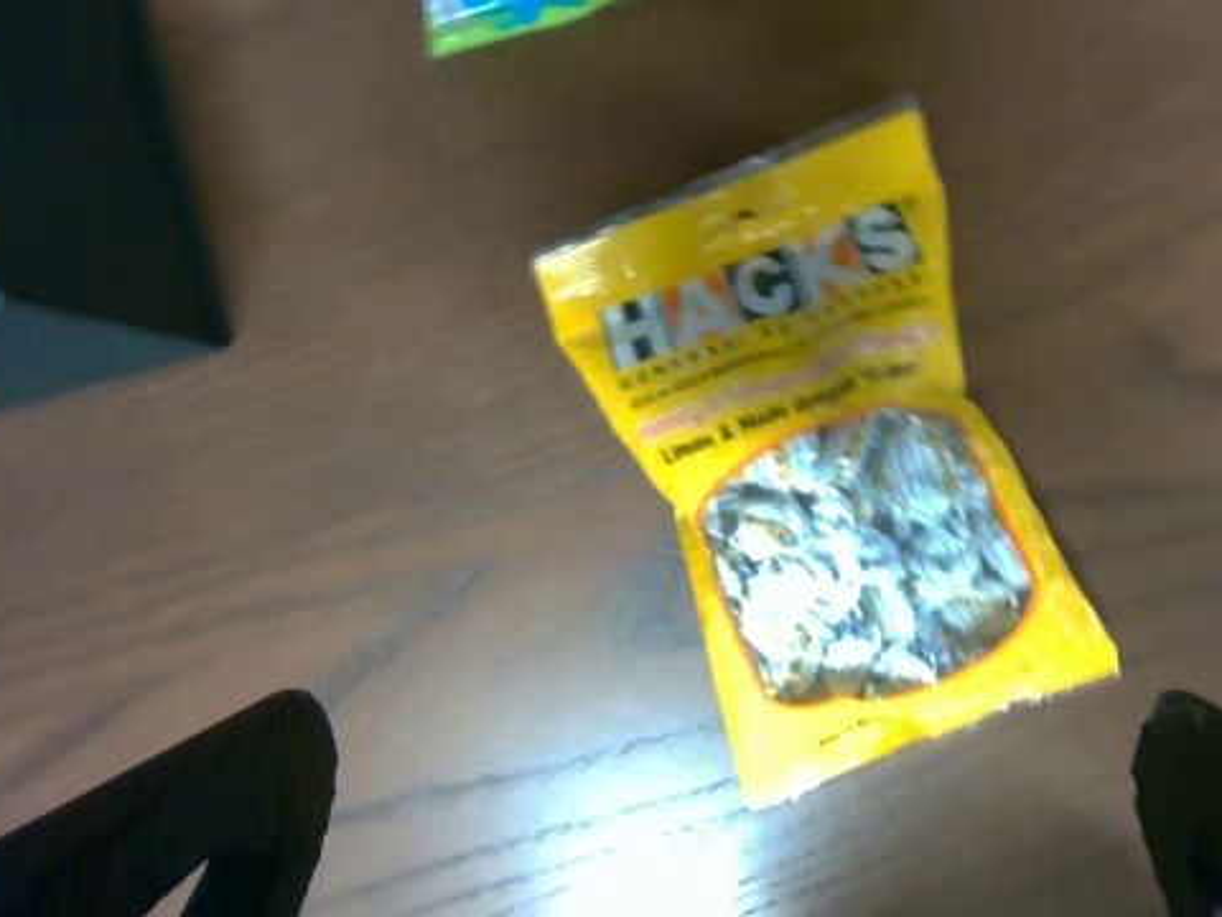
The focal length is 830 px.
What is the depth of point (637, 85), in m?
0.25
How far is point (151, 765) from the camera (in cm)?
7.3
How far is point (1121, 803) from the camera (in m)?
0.25
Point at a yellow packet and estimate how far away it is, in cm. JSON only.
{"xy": [752, 304], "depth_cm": 22.5}
